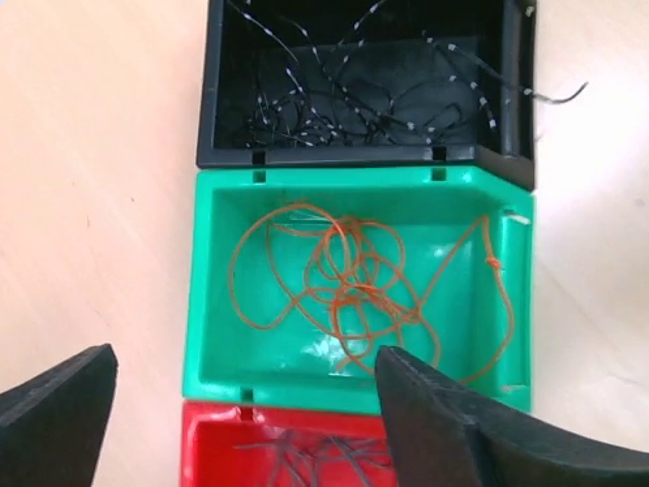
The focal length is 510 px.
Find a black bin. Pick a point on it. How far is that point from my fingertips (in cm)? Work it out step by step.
Where the fingertips would meet: pixel (244, 355), depth ≈ 14.9 cm
Black bin: pixel (331, 72), depth ≈ 33.3 cm
Ahead = object depth - fingertip depth = 33.3 - 14.9 = 18.4 cm
Right of the fingertips ≈ 5.0 cm
Down from the fingertips ≈ -16.6 cm
Distance = √(ahead² + right² + down²) = √(18.4² + 5.0² + (-16.6)²) = 25.3 cm
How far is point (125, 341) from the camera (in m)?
0.359
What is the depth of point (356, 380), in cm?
29.6
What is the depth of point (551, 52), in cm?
31.4
